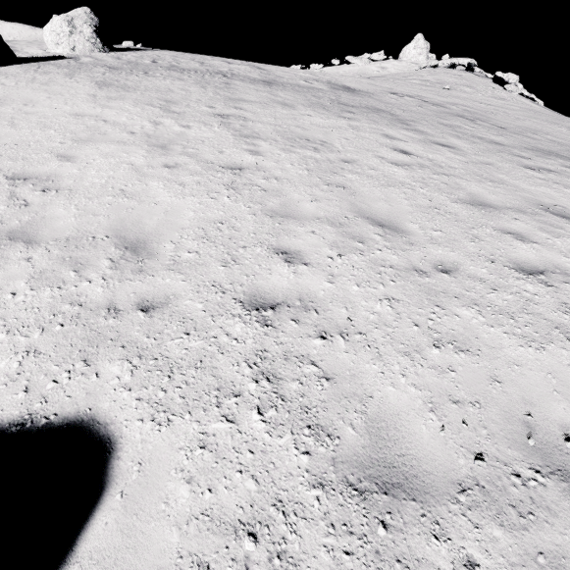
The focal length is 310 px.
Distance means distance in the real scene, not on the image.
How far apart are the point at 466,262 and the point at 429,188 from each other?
104 inches

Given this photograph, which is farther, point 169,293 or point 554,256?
point 554,256

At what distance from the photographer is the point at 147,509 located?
2.37 metres

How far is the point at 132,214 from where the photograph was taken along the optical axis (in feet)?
17.5

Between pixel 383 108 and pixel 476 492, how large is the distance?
45.3ft

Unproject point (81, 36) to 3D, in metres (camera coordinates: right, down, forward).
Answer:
(-11.37, -13.90, 17.28)

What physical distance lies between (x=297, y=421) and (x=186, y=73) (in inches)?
674

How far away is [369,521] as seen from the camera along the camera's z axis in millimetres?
2390

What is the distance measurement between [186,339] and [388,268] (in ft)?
9.77

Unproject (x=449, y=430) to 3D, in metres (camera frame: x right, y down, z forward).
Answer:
(1.52, 1.34, 2.92)

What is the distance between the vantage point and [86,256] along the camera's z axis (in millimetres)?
4472

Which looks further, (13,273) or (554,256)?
(554,256)

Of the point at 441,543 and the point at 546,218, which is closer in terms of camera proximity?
the point at 441,543

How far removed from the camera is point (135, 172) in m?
6.50

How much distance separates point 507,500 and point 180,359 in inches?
123

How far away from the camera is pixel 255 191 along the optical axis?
6145 millimetres

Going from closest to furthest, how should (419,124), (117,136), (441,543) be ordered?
1. (441,543)
2. (117,136)
3. (419,124)

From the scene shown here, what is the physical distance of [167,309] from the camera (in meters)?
3.82

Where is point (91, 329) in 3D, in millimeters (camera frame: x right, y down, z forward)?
(-2189, 498, 3554)

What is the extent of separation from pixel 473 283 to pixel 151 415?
14.4ft

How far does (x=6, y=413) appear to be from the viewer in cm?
284

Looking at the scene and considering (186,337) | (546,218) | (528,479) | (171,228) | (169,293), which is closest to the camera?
(528,479)

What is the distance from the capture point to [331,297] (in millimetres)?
4096
